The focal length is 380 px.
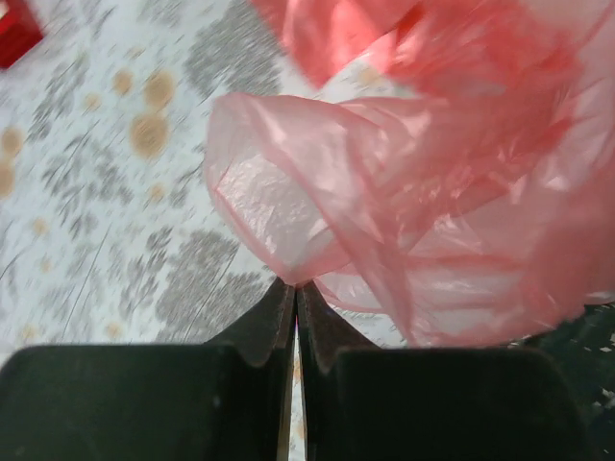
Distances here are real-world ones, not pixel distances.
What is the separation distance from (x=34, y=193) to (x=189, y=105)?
19.4 cm

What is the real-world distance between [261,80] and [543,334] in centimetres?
29.9

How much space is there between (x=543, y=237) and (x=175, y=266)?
0.975 feet

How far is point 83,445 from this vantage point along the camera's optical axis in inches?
1.13

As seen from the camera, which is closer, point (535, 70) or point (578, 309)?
point (535, 70)

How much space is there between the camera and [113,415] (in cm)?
3.0

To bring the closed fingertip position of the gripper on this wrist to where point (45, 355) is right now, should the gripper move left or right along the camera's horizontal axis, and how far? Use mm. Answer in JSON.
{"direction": "left", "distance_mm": 21}

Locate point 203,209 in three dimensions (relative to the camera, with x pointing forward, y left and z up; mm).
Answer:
(334, 86, 21)

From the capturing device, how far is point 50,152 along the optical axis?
1.207 ft

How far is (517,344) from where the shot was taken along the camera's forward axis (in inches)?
11.34

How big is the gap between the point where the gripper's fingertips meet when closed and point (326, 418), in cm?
10.0

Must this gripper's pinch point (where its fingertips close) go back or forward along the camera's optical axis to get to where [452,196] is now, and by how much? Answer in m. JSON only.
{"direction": "forward", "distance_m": 0.111}

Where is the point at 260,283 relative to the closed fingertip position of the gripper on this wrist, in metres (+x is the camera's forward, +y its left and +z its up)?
(0.178, 0.032, -0.025)

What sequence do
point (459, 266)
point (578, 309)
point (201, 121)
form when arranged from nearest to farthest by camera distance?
point (459, 266) → point (578, 309) → point (201, 121)

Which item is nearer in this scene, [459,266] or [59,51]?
[459,266]

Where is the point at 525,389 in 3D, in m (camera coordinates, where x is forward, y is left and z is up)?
(0.031, -0.019, -0.013)

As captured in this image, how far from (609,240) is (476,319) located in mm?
103

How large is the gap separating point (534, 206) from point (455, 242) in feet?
0.201

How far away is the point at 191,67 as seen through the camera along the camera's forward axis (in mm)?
325

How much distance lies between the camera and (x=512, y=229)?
257 mm

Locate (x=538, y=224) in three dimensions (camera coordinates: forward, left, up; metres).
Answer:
(0.256, -0.164, 0.007)

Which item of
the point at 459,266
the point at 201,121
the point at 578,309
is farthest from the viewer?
the point at 201,121

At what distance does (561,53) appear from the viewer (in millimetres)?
250

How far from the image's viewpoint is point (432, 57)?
0.903ft

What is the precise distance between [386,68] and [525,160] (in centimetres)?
12.1

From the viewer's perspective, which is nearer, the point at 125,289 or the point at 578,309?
the point at 578,309

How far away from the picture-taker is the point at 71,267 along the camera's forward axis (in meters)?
0.375
